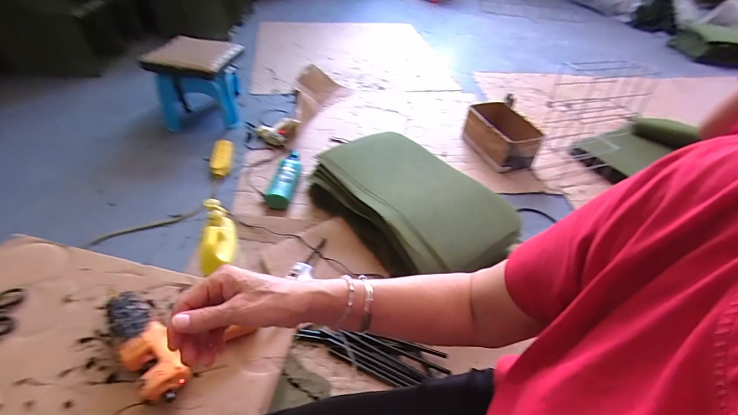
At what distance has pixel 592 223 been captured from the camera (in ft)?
0.854

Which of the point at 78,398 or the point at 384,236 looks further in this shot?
the point at 384,236

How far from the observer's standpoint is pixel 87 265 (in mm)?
544

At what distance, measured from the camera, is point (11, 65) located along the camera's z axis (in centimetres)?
161.9

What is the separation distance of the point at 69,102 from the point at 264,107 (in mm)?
879

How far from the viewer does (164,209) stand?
45.97 inches

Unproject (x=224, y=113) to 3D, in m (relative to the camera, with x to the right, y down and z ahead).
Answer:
(-0.590, -0.387, 1.431)

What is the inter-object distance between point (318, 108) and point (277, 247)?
78.9cm

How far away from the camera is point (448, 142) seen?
1.484m

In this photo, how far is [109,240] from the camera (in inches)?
38.62

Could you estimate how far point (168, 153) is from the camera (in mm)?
1256

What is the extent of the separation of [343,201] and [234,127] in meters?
0.740

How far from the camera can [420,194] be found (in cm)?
98.2

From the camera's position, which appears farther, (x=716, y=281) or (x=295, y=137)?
(x=295, y=137)

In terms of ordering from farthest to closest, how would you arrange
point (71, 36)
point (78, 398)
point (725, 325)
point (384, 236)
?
point (71, 36) → point (384, 236) → point (78, 398) → point (725, 325)

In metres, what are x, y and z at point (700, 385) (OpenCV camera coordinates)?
(0.166, 0.089, 0.175)

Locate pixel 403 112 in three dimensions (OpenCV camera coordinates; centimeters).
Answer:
(15.8, -43.8, 160.2)

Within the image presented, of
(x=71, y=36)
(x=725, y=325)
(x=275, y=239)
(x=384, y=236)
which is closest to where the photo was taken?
(x=725, y=325)

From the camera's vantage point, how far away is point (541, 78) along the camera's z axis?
1948 millimetres

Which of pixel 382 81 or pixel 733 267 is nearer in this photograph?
pixel 733 267

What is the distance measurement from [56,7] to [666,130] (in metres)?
2.564

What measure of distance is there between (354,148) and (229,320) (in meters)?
0.877

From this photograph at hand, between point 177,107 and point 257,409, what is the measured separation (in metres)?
1.297
